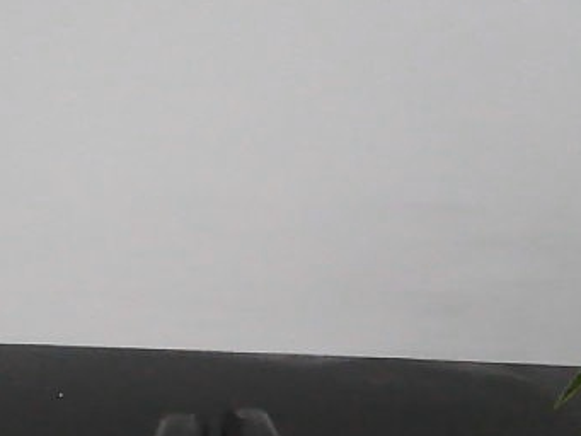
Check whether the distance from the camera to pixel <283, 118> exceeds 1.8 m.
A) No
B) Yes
A

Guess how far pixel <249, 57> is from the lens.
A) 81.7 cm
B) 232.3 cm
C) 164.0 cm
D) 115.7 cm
A

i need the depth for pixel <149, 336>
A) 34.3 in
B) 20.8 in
A

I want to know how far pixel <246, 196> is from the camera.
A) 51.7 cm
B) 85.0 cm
B

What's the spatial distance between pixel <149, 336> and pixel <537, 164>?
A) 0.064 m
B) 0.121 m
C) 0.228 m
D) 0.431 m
D

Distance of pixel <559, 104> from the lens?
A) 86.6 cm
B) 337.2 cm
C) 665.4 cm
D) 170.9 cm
A

